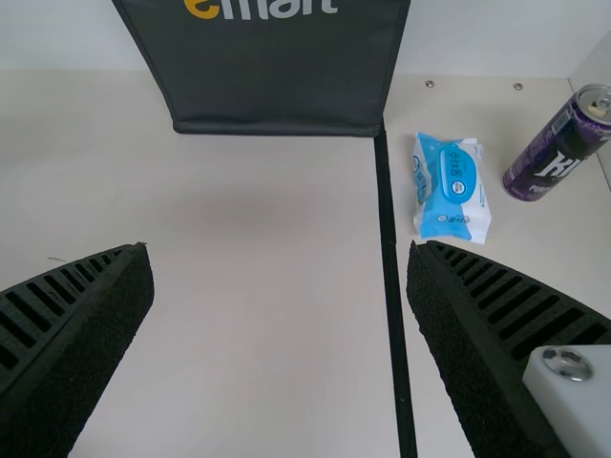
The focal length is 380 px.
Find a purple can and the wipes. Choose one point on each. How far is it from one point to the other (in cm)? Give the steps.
Purple can: pixel (561, 143), depth ≈ 40.1 cm
Wipes: pixel (453, 191), depth ≈ 43.8 cm
Gap in the image plane ≈ 11.4 cm
Depth gap = 43.8 − 40.1 = 3.7 cm
Straight-line distance = √(gap in the image plane² + depth gap²) = √(11.4² + 3.7²) = 12.0 cm
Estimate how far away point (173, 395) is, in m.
0.390
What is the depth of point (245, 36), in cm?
39.3
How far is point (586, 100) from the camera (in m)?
0.375
